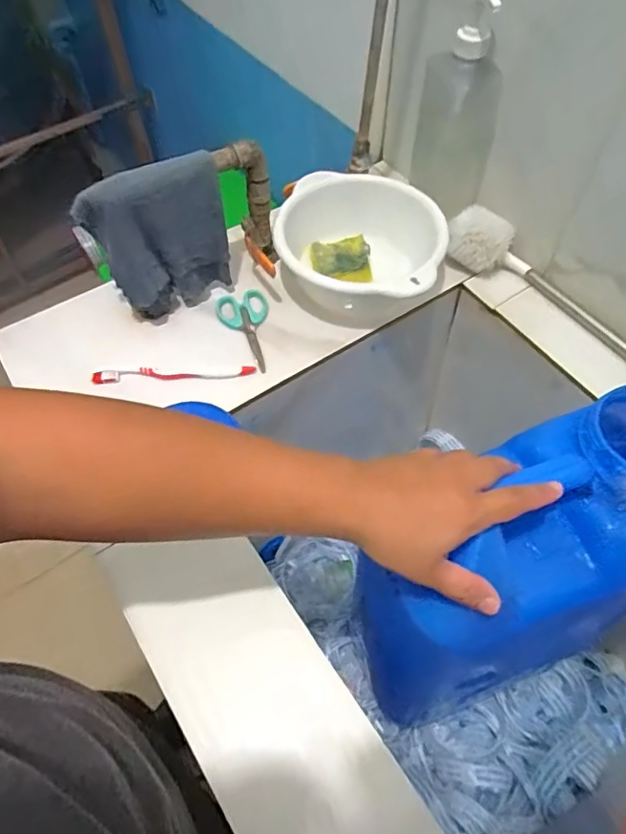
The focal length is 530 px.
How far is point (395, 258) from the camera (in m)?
0.623
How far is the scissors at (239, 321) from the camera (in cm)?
65.7
